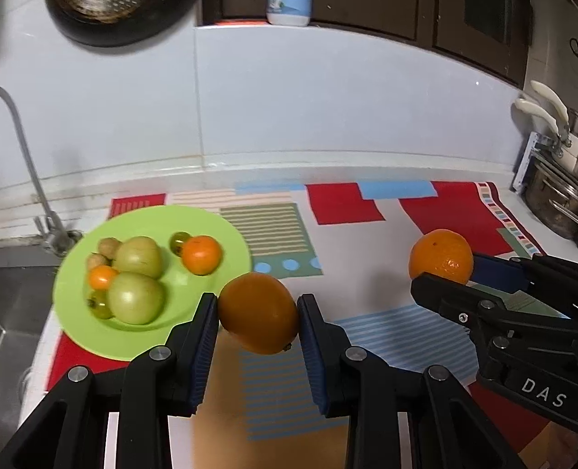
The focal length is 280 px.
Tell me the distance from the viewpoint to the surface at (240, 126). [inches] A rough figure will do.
15in.
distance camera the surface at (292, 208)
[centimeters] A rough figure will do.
I'd estimate 39cm.
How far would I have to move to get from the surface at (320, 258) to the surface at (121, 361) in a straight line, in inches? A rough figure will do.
It comes to 9in.
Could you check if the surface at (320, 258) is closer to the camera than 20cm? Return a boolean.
false
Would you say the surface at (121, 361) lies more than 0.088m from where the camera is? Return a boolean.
true
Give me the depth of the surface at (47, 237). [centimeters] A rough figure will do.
Looks like 27cm.
